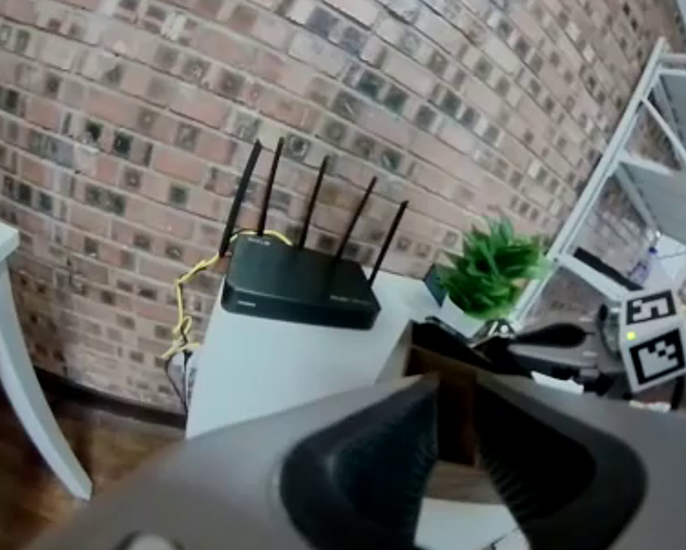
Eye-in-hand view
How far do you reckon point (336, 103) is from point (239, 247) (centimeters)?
The distance is about 32.8 cm.

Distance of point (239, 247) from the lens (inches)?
Its depth is about 18.6 in.

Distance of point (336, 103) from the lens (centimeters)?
50.3 cm or so.

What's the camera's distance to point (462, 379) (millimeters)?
Somewhere near 298 mm.

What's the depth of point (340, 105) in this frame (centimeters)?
The depth is 50.6 cm.

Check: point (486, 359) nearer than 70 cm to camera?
Yes.

